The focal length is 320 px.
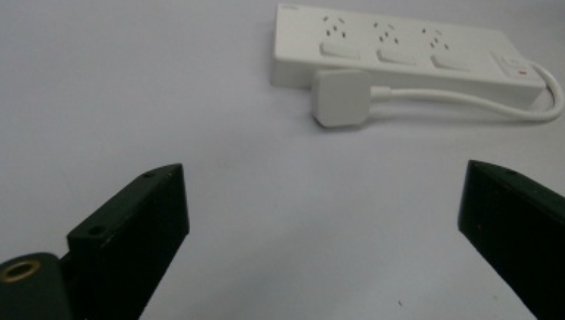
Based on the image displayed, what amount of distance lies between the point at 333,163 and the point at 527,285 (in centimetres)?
13.0

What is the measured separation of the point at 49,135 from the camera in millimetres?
190

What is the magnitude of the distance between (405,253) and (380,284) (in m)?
0.023

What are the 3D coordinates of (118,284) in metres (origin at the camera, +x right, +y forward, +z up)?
(-0.034, 0.066, -0.026)

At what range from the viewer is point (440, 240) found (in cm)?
17.1

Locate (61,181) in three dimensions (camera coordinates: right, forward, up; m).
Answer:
(-0.117, 0.171, -0.011)

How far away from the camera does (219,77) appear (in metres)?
0.242

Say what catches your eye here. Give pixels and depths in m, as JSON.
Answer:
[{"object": "white power strip", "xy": [403, 55], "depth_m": 0.241}]

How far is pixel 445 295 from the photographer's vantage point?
0.152 m

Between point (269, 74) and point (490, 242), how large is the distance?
20.0cm

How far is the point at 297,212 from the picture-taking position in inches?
6.83

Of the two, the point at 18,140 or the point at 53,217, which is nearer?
the point at 53,217

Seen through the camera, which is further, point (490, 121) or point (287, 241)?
point (490, 121)

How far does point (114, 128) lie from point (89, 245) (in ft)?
0.515

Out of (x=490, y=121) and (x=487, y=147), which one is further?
(x=490, y=121)

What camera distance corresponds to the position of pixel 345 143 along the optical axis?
0.211 m

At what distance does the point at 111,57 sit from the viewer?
9.59 inches

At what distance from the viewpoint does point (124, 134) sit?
19.6 centimetres
